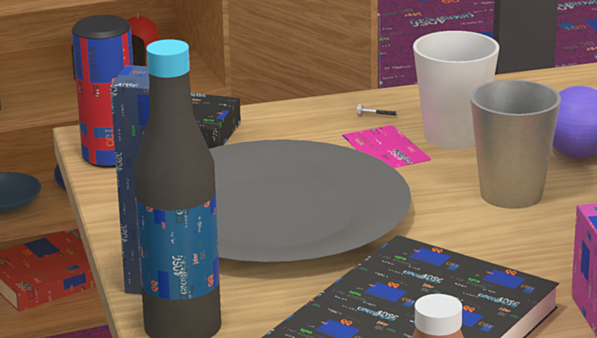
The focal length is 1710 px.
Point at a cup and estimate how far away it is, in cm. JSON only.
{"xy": [452, 83], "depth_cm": 156.7}
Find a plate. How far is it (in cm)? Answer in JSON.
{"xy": [302, 199], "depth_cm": 150.8}
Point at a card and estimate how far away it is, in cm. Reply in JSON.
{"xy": [387, 146], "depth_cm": 161.2}
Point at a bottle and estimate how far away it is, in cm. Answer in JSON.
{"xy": [176, 206], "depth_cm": 124.9}
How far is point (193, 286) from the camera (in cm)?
128.1
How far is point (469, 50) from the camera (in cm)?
162.5
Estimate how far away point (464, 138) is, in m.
1.600
